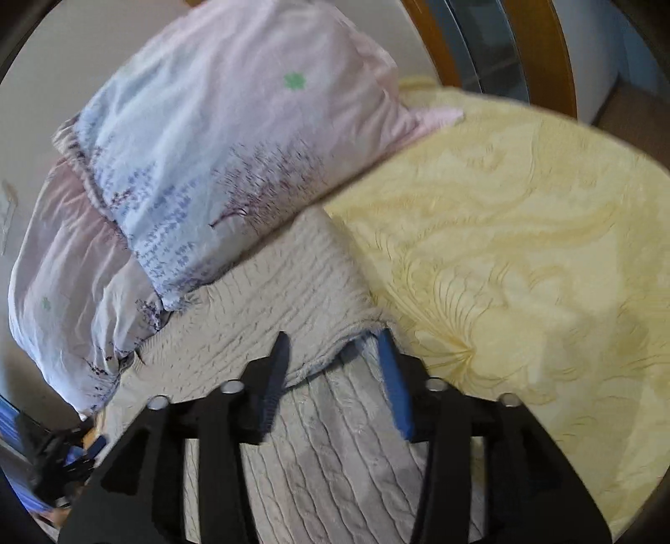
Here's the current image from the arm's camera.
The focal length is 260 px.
From this vantage point, how far off is the sweater at [293, 285]? Report lengths in cm. Leave out the unit. -> 20.7
Point to the yellow patterned cover, then give the depth in cm. -> [524, 234], 14.1 centimeters
How far is pixel [450, 238] from me, looking through this camera? Report lengths in cm. Leave out the unit. -> 17.3
